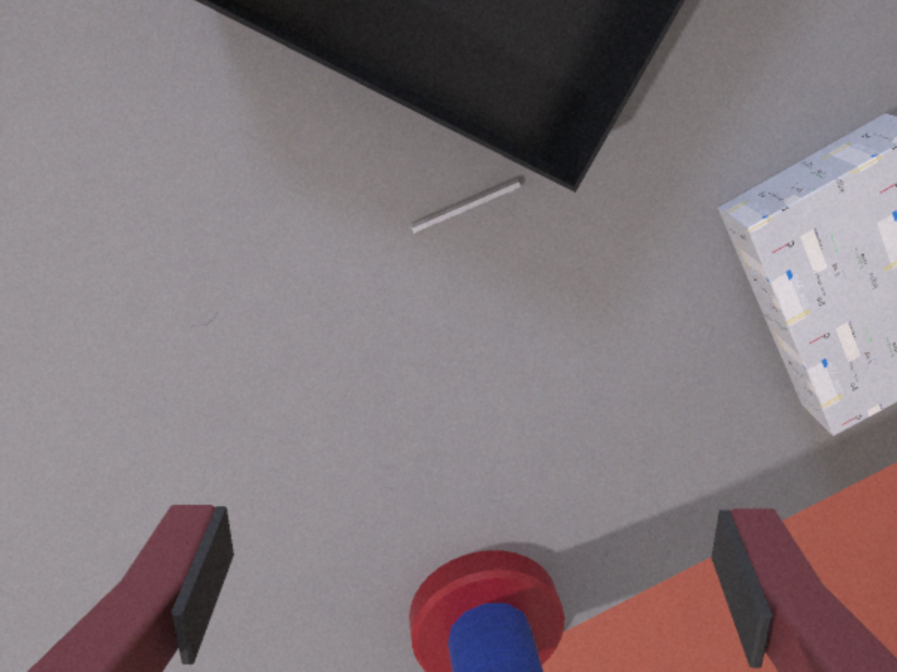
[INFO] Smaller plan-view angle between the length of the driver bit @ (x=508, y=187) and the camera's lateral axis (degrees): 23 deg
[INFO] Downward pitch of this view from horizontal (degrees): 64 deg
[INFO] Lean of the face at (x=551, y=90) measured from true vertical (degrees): 90 deg
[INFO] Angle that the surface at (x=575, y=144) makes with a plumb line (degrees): 0 deg
